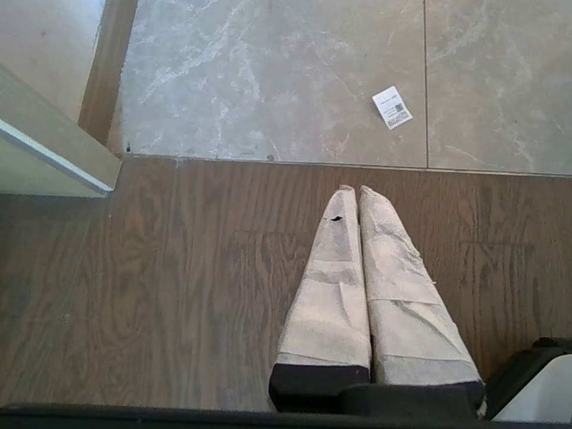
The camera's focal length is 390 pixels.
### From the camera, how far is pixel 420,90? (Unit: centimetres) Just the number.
72.7

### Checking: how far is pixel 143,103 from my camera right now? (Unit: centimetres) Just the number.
77.2

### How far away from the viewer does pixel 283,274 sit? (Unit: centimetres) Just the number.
65.3

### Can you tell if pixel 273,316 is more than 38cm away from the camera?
yes

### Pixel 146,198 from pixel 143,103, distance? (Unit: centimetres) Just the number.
19.4

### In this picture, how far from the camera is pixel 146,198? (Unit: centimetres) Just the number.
71.3

